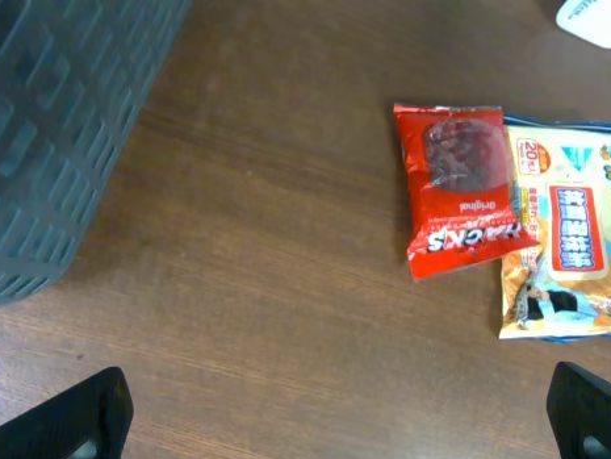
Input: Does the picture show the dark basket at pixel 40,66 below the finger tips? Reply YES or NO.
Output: NO.
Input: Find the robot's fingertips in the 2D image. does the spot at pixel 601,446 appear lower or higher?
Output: In the 2D image, the spot at pixel 601,446 appears lower than the robot's fingertips.
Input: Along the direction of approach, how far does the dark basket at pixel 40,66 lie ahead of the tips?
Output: That'd be 12.9 cm.
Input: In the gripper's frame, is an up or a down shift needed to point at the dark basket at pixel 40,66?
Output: The gripper should go up.
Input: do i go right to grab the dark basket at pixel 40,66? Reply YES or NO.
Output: NO
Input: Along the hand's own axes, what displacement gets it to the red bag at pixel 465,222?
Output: Move the gripper 10.8 cm right, 8.0 cm down and 26.9 cm forward.
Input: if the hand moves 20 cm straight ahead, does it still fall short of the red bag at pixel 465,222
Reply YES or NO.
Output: YES
